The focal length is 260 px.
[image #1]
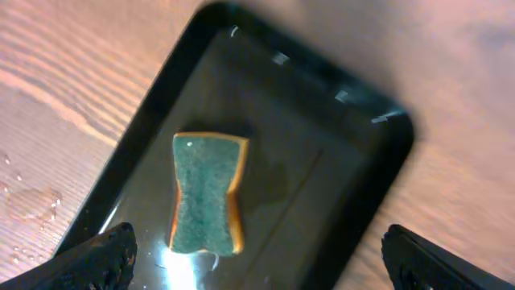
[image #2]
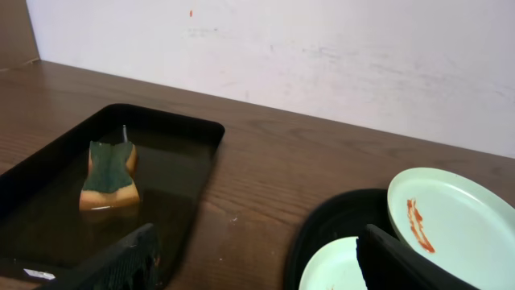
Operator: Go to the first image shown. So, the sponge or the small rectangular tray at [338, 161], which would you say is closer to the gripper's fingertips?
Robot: The sponge.
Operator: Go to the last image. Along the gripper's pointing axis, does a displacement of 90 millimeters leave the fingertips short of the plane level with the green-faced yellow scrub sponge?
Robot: Yep.
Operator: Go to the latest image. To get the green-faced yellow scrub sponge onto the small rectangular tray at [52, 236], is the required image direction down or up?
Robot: Down.
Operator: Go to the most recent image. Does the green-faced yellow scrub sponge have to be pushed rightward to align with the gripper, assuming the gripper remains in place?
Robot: Yep.
